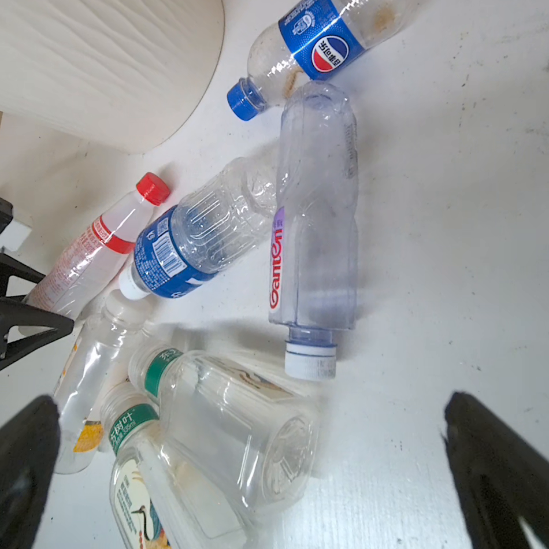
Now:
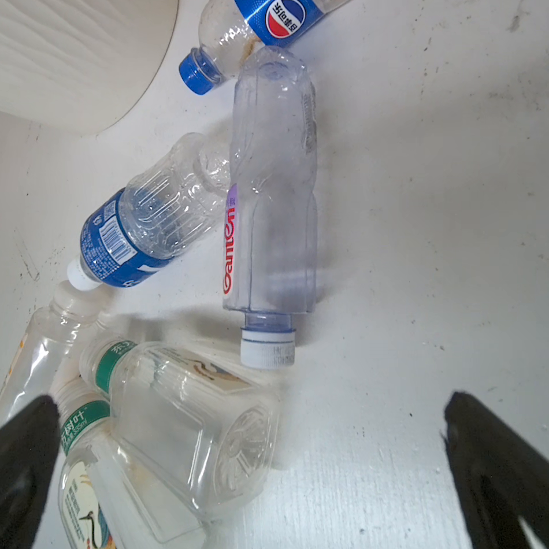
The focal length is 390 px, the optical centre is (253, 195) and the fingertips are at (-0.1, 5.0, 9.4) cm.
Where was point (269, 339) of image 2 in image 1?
[312, 352]
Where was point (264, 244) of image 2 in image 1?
[307, 263]
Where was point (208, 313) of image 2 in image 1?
[250, 326]
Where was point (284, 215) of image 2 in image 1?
[326, 237]
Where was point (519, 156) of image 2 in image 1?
out of view
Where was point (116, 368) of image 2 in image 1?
[164, 374]
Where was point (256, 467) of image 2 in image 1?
[298, 474]
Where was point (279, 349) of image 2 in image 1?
[322, 362]
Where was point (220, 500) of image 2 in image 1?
[266, 502]
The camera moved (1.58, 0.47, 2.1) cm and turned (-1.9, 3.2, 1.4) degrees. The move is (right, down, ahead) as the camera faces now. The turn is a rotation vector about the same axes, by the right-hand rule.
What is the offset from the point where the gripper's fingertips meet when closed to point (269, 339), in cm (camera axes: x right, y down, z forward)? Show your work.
Match in image 1: (312, 352)
Lens distortion: small
With the camera's turn undone = (312, 352) rotated by (1.9, -3.2, -1.4) degrees = (293, 335)
Disparity in x = 293 - 269 = 24 px
Pixels from centre = 293 - 253 = 40 px
Depth = (focal length × move right - pixels from centre × move ahead) / disparity = (390 × 1.58 - 40 × 2.1) / 24 = (616.2 - 84) / 24 = 532.2 / 24 = 22.2 cm
Right of the camera ≈ 0.9 cm
Down from the camera ≈ 7.7 cm
From the fingertips = (right, down, depth) - fingertips = (0.9, 7.7, 22.2) - (-0.1, 5.0, 9.4) = (1.0, 2.7, 12.8) cm
Is that point where the fingertips would close? no
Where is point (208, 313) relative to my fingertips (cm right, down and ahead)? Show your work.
Match in image 1: (250, 326)
Lens distortion: small
With the camera's turn undone = (250, 326) rotated by (1.9, -3.2, -1.4) degrees = (231, 312)
Disparity in x = 231 - 208 = 23 px
Pixels from centre = 231 - 253 = -22 px
Depth = (focal length × move right - pixels from centre × move ahead) / disparity = (390 × 1.58 - (-22) × 2.1) / 23 = (616.2 - (-46.2)) / 23 = 662.4 / 23 = 28.8 cm
Right of the camera ≈ -3.4 cm
Down from the camera ≈ 8.2 cm
From the fingertips = (right, down, depth) - fingertips = (-3.4, 8.2, 28.8) - (-0.1, 5.0, 9.4) = (-3.3, 3.2, 19.4) cm
Is that point where the fingertips would close? no
